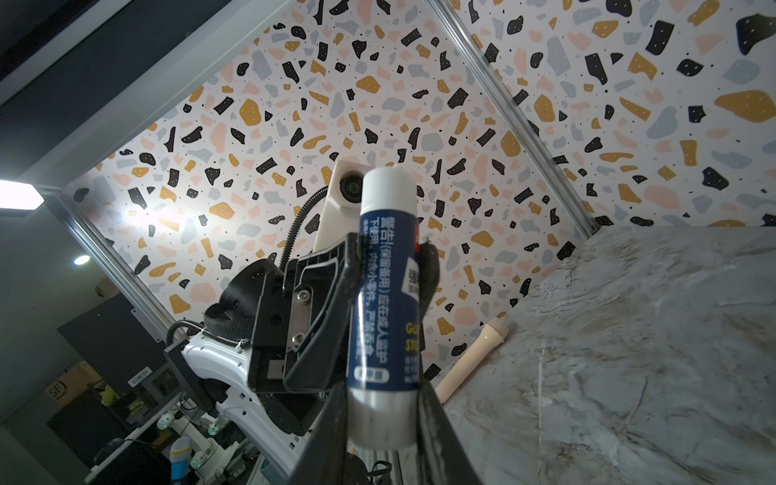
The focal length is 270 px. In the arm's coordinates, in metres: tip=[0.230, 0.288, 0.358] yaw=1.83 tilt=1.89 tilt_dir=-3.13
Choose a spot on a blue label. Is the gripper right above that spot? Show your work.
Blue label: at (386, 294)
Spot straight below the gripper: (379, 395)
Error right in the image ≈ 0.022 m
Error up in the image ≈ -0.001 m
Image right, in the arm's axes = (cos(yaw), sin(yaw)) = (cos(1.83), sin(1.83)) = (-0.256, 0.967)
Image up, in the arm's axes = (-sin(yaw), cos(yaw)) = (-0.967, -0.256)
Move = error right × image right + error up × image up = 0.022 × (-0.256, 0.967) + (-0.001) × (-0.967, -0.256) = (-0.005, 0.022) m
Target = tip + move = (0.230, 0.288) + (-0.005, 0.022) = (0.225, 0.310) m
Length of the move = √((-0.005)² + 0.022²) = 0.023 m
Lined up (within 0.02 m)? 0.023 ≥ 0.02, so no
